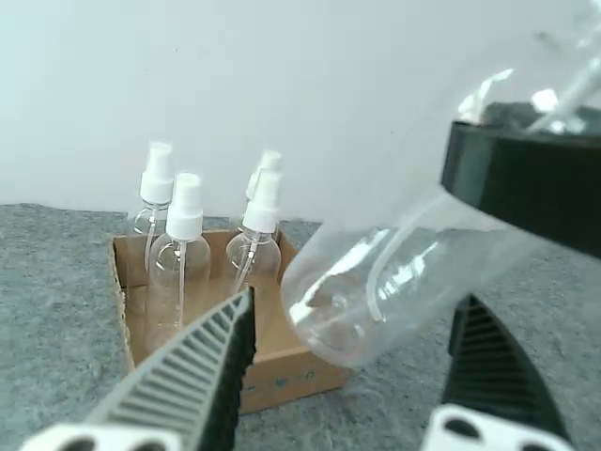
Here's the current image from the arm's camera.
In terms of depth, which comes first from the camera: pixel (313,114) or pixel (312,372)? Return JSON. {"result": "pixel (312,372)"}
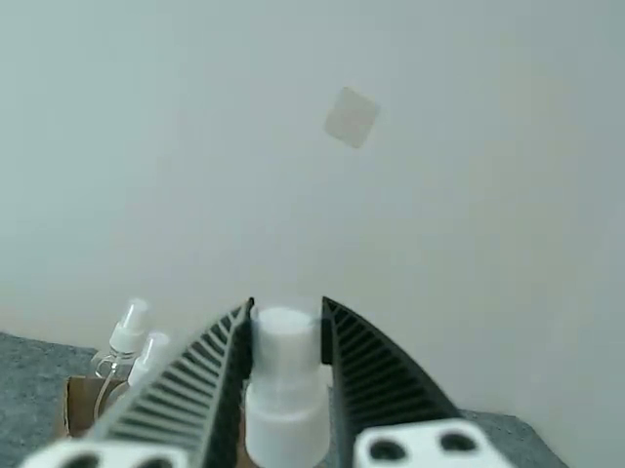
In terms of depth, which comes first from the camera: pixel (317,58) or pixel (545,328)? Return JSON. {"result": "pixel (317,58)"}
